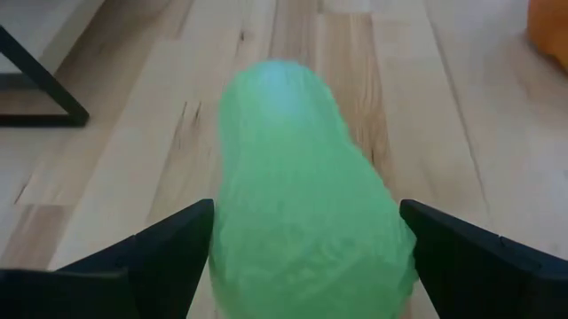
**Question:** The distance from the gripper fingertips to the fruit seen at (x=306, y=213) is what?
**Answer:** Distance is 1.0 in.

